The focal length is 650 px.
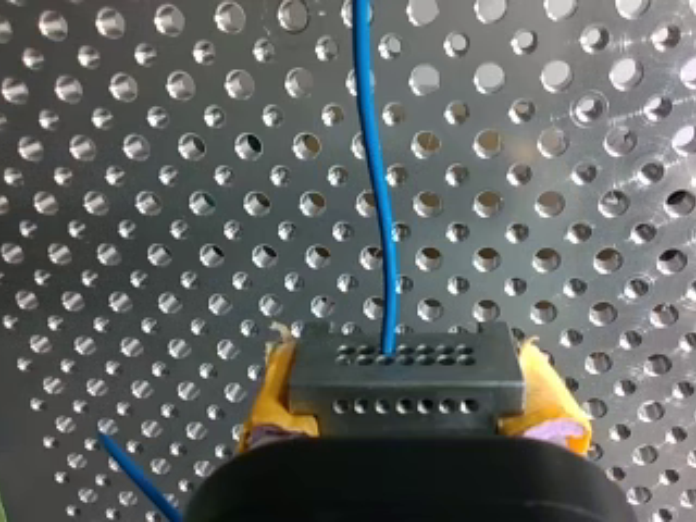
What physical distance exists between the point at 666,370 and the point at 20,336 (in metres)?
0.253

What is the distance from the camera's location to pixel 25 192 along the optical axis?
0.250m

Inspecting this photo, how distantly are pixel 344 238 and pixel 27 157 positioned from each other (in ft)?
0.383

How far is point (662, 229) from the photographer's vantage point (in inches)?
8.20

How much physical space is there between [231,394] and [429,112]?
0.141 m

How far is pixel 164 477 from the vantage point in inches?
11.61

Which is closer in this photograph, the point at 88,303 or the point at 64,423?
the point at 88,303

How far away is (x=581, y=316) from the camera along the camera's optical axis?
0.740 ft

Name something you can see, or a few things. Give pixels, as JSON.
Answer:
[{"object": "blue cable", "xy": [377, 185]}, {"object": "dark connector", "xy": [405, 377]}]

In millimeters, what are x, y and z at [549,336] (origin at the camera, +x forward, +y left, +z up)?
(231, -73, -27)

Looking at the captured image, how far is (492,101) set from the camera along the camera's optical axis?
203 millimetres

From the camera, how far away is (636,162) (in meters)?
0.202

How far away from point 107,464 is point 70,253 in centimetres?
10.1

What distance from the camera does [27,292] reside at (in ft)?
0.880

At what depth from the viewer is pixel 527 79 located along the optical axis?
19.9 centimetres

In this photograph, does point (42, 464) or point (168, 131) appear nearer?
point (168, 131)

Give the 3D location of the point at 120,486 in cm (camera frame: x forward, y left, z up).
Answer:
(30.2, 10.2, -10.2)

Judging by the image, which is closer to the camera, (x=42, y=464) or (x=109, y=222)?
(x=109, y=222)
